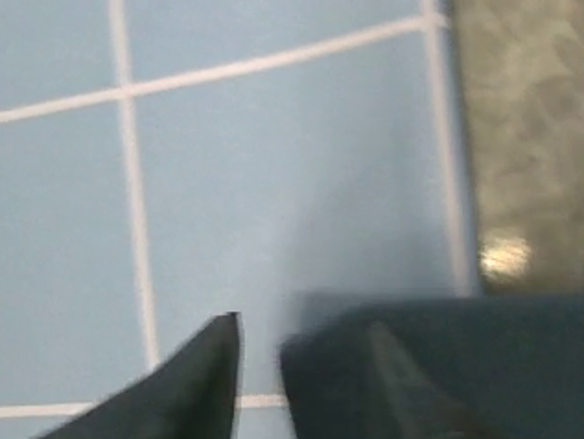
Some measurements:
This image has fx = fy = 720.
> which one closer to camera, the spot at pixel column 177, row 139 or the spot at pixel column 553, row 227?
spot at pixel column 553, row 227
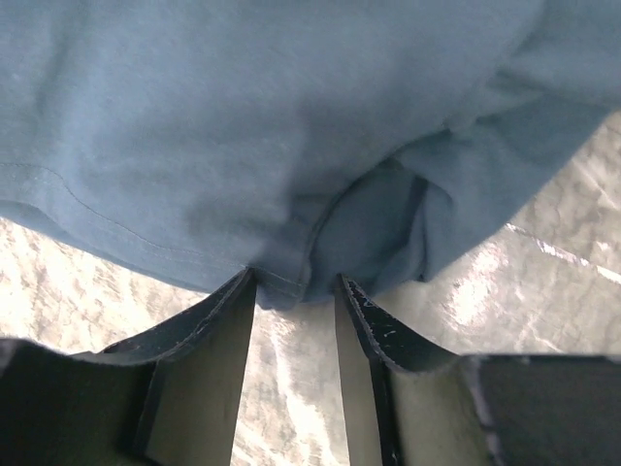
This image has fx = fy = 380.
> which one closer to camera, the spot at pixel column 359, row 78 or the spot at pixel column 131, row 225?
spot at pixel column 359, row 78
